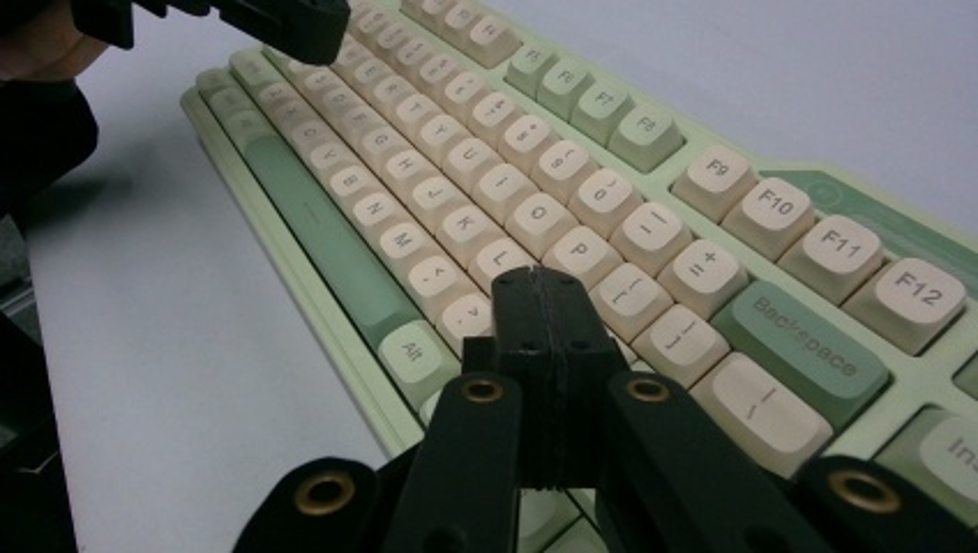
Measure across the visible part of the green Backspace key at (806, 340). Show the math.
Real size: about 1.8 cm
Opposite edges: (777, 377), (824, 320)
Apparent size = sqrt((824 - 777)^2 + (377 - 320)^2) = 74 px
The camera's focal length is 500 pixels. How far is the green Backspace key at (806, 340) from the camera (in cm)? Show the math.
Distance = focal length * real size / apparent size = 500 * 1.8 / 74 = 12.2 cm
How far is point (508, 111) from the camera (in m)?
0.180
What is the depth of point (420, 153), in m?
0.185
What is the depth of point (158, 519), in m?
0.155
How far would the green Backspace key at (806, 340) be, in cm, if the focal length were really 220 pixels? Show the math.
Distance = focal length * real size / apparent size = 220 * 1.8 / 74 = 5.4 cm
